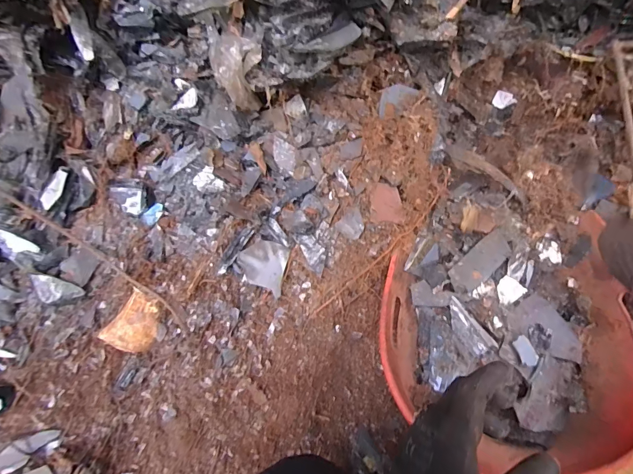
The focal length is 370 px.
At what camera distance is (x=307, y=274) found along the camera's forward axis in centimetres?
61.5

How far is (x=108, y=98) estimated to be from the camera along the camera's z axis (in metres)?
0.709

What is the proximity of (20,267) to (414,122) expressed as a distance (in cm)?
73.7

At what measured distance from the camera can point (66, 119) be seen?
2.396 feet

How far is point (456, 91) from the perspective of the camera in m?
0.693

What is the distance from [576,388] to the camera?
0.530 meters

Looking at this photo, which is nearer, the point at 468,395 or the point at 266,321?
the point at 468,395

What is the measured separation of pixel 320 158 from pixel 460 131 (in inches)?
12.37

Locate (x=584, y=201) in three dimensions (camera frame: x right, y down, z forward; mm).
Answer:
(488, -64, 631)

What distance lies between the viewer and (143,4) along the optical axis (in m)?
0.626

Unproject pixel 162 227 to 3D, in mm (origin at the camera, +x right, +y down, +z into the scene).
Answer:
(-271, -17, 680)

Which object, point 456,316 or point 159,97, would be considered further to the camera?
point 159,97

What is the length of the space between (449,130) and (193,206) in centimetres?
51.4

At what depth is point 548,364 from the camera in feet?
1.750

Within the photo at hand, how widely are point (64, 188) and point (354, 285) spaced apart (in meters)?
0.568

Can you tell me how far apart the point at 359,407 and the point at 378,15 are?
0.650 m

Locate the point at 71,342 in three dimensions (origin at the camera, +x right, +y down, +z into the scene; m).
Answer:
(-0.422, 0.184, 0.676)

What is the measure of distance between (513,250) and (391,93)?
348 mm

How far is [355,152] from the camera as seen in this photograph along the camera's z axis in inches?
24.59

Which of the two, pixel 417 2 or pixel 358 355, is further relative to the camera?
pixel 358 355

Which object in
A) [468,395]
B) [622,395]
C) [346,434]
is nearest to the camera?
[468,395]

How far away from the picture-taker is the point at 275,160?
2.163ft

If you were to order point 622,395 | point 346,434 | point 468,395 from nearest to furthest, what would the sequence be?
point 468,395 → point 622,395 → point 346,434
